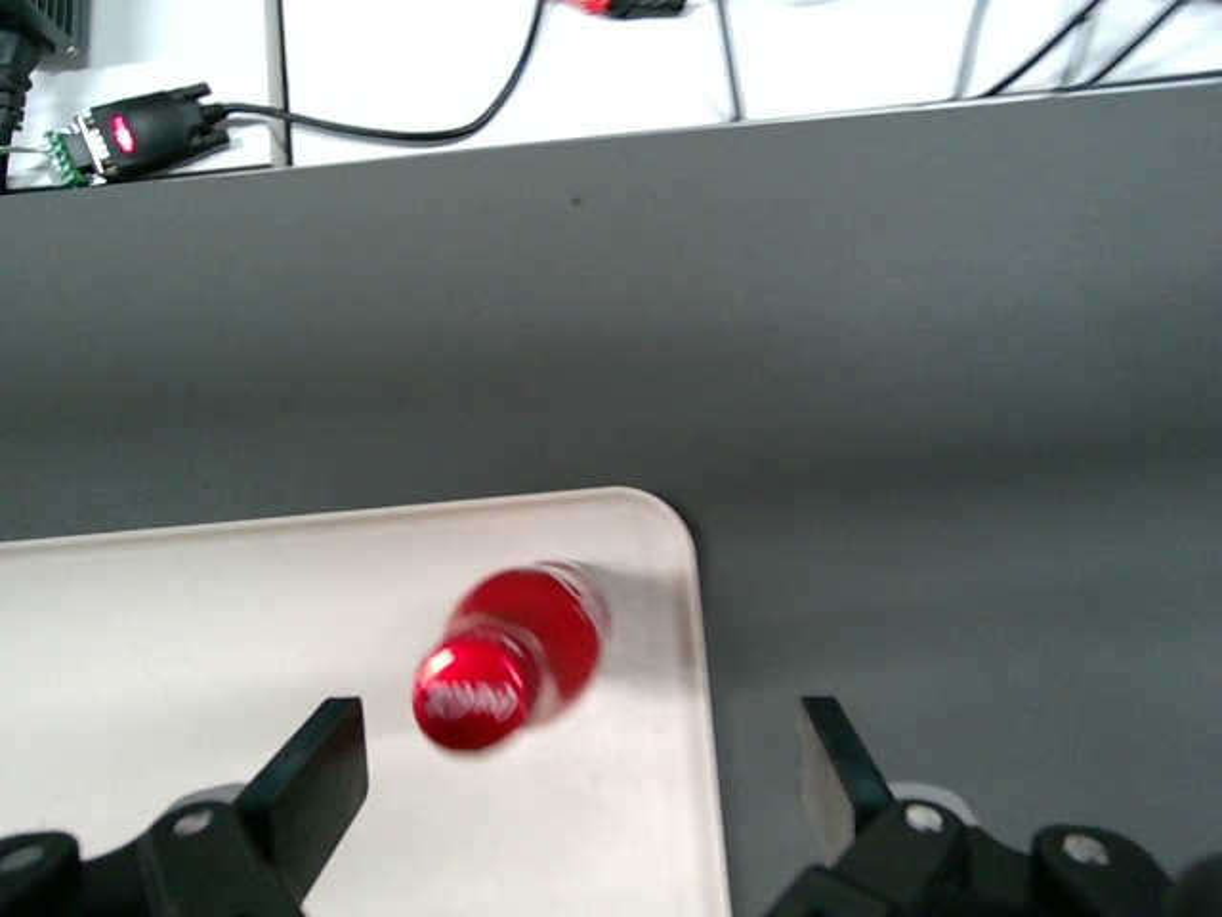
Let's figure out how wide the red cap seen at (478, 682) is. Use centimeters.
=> 3.2 centimeters
